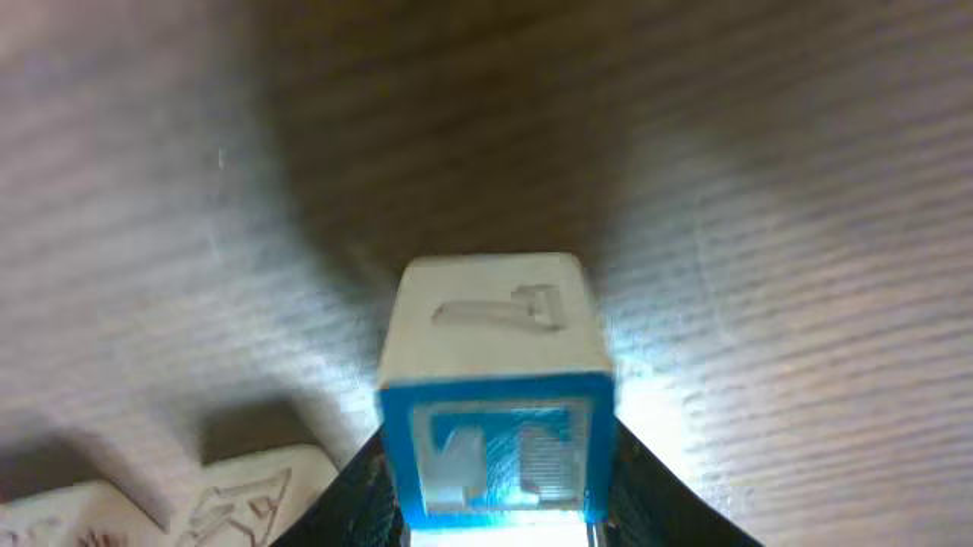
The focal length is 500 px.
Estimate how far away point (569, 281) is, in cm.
7.9
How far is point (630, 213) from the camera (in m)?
0.082
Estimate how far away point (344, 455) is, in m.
0.109
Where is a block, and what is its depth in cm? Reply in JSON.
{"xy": [497, 374], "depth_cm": 6.4}
